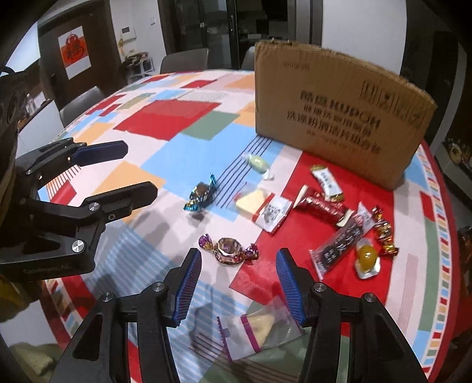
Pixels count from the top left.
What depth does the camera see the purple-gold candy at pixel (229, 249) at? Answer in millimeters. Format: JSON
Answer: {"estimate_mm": 158}
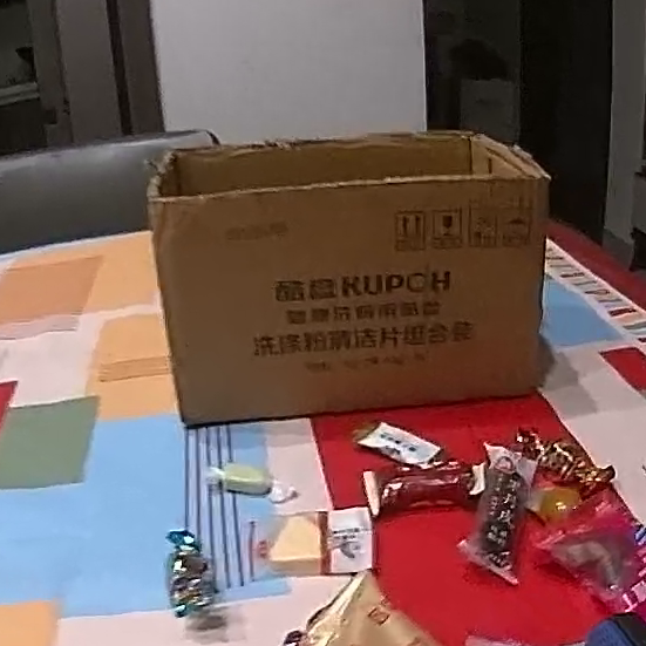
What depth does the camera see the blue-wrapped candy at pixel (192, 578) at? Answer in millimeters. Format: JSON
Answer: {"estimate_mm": 321}
